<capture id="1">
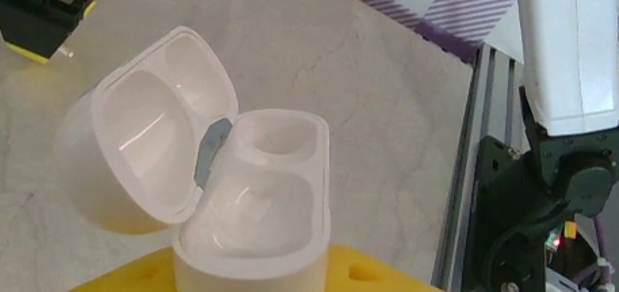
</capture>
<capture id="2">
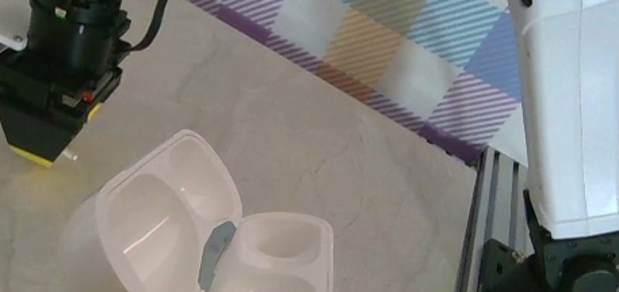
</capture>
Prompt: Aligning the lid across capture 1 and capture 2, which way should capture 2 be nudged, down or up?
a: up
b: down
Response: a

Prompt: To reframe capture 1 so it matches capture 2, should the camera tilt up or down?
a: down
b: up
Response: b

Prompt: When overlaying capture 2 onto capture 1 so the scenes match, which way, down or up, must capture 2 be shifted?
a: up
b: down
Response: a

